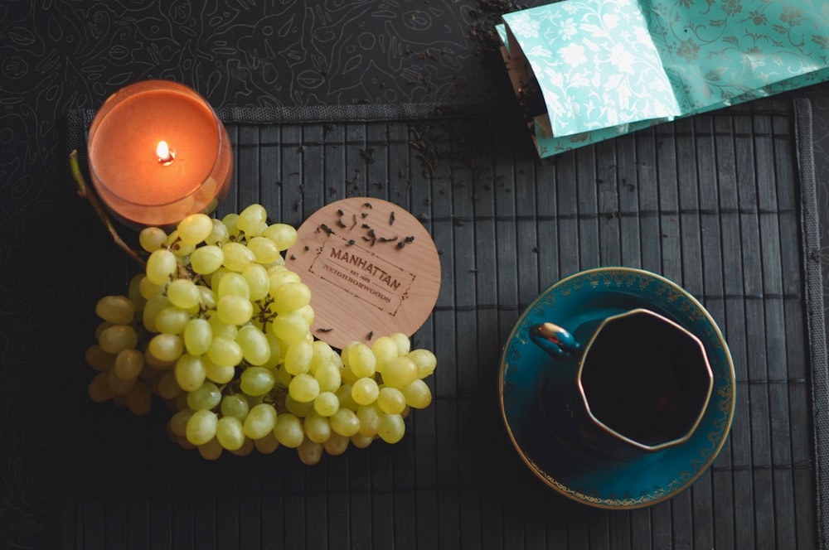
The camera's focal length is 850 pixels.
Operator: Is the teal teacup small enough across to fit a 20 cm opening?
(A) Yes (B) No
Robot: (A)
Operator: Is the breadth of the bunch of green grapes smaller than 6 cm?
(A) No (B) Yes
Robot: (A)
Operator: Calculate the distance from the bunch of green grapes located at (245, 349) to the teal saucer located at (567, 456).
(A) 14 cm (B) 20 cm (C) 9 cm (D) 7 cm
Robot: (B)
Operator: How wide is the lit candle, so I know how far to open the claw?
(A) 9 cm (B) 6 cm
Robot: (A)
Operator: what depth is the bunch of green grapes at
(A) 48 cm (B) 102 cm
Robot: (A)
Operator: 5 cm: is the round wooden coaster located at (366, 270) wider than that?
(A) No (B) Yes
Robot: (B)
